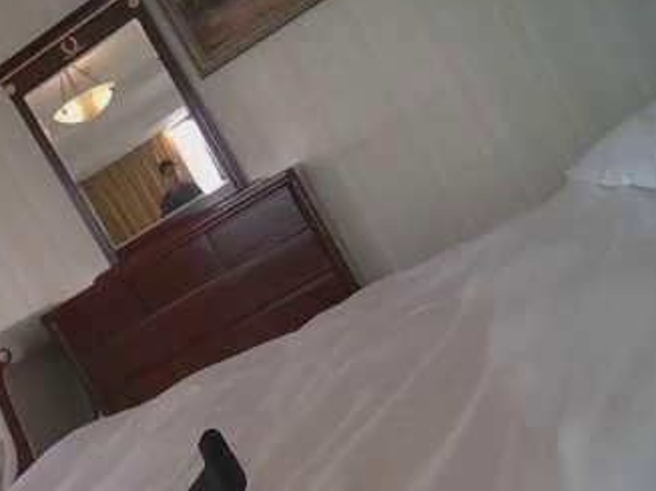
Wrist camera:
distance from camera to point (123, 7): 11 feet
direct distance point (97, 77)–point (414, 131): 4 feet
point (436, 45) / point (37, 19) distance: 5 feet
